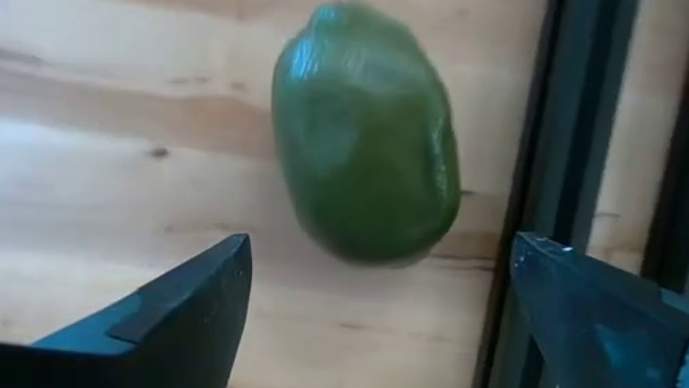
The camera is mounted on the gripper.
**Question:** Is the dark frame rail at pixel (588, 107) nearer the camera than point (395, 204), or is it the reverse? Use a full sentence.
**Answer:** Of the dark frame rail at pixel (588, 107) and point (395, 204), the one in front from the camera's view is point (395, 204).

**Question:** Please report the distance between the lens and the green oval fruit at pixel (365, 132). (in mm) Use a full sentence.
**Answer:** The green oval fruit at pixel (365, 132) has a depth from the camera of 105 mm.

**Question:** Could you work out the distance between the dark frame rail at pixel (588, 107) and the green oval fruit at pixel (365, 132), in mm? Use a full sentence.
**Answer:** The 3D distance between the dark frame rail at pixel (588, 107) and the green oval fruit at pixel (365, 132) comes to 80 mm.

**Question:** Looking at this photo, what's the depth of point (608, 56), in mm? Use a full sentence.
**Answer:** The camera is separated from point (608, 56) by 134 mm.

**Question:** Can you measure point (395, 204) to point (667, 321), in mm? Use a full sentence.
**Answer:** Between point (395, 204) and point (667, 321), the distance is 60 mm.

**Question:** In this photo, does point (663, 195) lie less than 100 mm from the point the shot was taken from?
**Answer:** no

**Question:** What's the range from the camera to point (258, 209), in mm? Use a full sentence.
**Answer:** Seen from the camera, point (258, 209) lies at a depth of 153 mm.

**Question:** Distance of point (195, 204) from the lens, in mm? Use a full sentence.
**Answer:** Point (195, 204) appears at a camera distance of 152 mm.

